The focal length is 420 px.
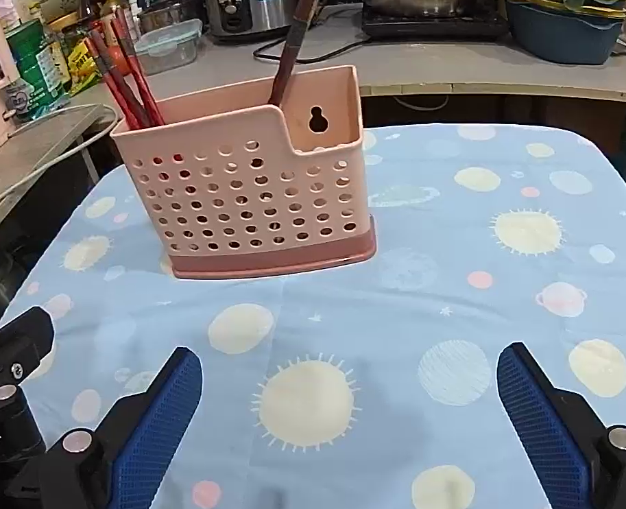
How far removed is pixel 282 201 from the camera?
0.32 metres

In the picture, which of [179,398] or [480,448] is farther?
[480,448]

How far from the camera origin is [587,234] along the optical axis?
12.80 inches

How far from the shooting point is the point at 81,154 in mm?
663

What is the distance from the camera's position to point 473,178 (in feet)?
1.36

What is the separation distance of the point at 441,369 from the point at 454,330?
0.03m

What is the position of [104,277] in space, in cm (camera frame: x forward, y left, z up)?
(39.8, 21.4, -2.4)

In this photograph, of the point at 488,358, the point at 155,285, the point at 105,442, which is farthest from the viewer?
the point at 155,285

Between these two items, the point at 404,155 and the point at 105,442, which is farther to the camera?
the point at 404,155

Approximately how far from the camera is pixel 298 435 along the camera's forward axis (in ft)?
0.82

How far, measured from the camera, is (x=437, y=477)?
21.2 centimetres

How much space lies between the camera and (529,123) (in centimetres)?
64.8

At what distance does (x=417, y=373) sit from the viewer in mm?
265

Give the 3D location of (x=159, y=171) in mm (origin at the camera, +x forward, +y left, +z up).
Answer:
(303, 117, 62)

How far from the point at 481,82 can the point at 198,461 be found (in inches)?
22.61

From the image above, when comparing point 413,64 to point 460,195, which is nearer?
point 460,195

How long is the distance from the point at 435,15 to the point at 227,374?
707 mm

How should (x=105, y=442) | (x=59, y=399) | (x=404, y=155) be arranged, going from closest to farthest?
(x=105, y=442), (x=59, y=399), (x=404, y=155)

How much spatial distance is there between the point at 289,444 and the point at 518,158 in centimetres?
38.6

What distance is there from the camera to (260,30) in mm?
796

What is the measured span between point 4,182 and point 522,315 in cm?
63.7

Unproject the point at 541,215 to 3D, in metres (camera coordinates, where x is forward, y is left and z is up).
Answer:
(0.356, -0.212, 0.035)

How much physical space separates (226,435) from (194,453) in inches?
1.01
